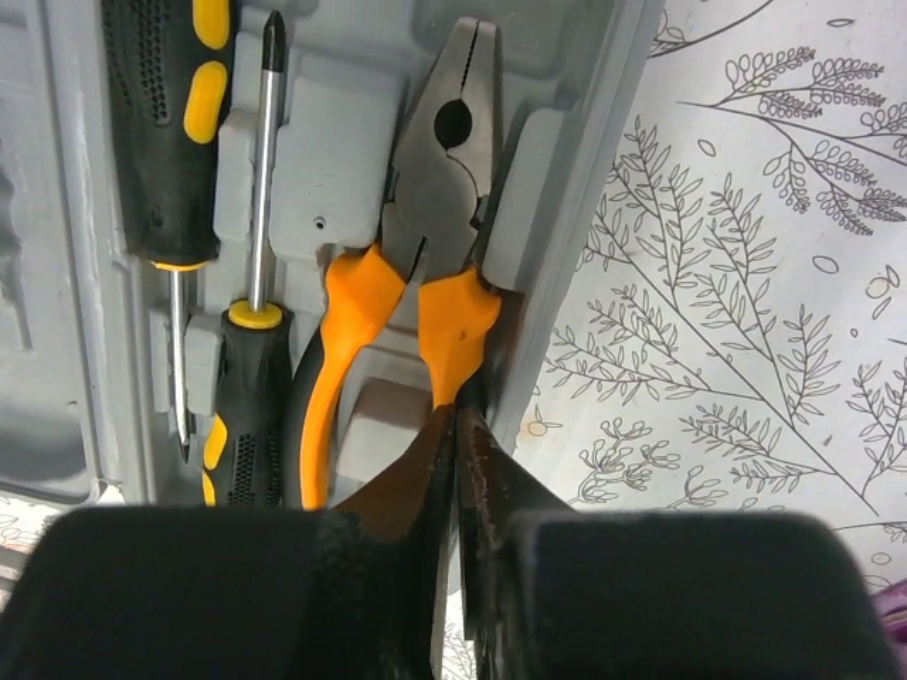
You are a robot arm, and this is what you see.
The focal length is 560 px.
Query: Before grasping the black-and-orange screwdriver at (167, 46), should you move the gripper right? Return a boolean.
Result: False
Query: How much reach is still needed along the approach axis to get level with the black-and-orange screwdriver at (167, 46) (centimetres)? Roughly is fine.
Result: 4 centimetres
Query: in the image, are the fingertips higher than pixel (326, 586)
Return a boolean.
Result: True
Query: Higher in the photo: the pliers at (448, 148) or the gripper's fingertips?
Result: The pliers at (448, 148)
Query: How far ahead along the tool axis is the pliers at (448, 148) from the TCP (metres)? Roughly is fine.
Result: 0.04 metres
